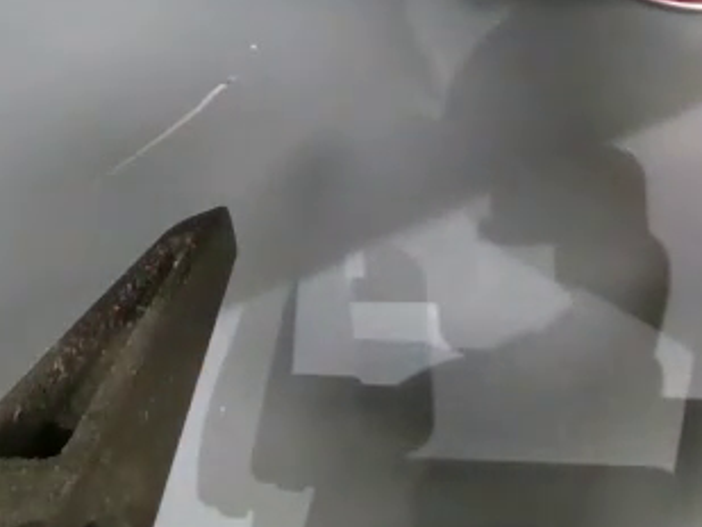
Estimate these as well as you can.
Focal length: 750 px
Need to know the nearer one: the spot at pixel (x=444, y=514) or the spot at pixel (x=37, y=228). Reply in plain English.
Of the spot at pixel (x=37, y=228) and the spot at pixel (x=444, y=514), the one nearer the lens is the spot at pixel (x=444, y=514).
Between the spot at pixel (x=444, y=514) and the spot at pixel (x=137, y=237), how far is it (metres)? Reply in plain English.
The 3D distance between the spot at pixel (x=137, y=237) and the spot at pixel (x=444, y=514) comes to 0.108m.
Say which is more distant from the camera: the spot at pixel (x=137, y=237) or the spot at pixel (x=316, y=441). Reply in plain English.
Checking the spot at pixel (x=137, y=237) against the spot at pixel (x=316, y=441), the farther from the camera turns out to be the spot at pixel (x=137, y=237).
